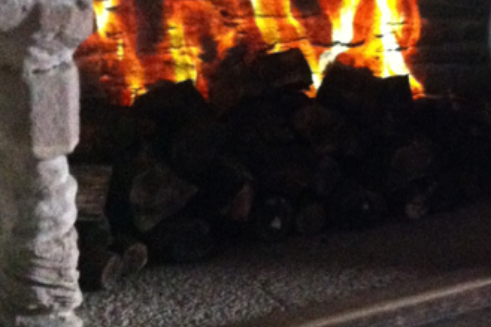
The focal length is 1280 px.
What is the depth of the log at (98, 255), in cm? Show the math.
Opposite edges: (94, 219), (98, 291)
Actual size: about 22.3 cm
Size in the image = sqrt((98 - 94)^2 + (291 - 219)^2) = 72 px
Distance = focal length * actual size / size in the image = 1280 * 22.3 / 72 = 396.4 cm
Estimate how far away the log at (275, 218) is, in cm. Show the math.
Opposite edges: (272, 195), (272, 240)
Actual size: about 15.6 cm
Size in the image = 240 - 195 = 45 px
Distance = focal length * actual size / size in the image = 1280 * 15.6 / 45 = 443.7 cm
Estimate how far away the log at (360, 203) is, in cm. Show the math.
Opposite edges: (327, 207), (386, 207)
Actual size: about 21.0 cm
Size in the image = 386 - 327 = 59 px
Distance = focal length * actual size / size in the image = 1280 * 21.0 / 59 = 455.6 cm
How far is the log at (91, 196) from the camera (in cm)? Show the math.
Opposite edges: (91, 164), (91, 221)
Actual size: about 17.9 cm
Size in the image = 221 - 164 = 57 px
Distance = focal length * actual size / size in the image = 1280 * 17.9 / 57 = 402.0 cm
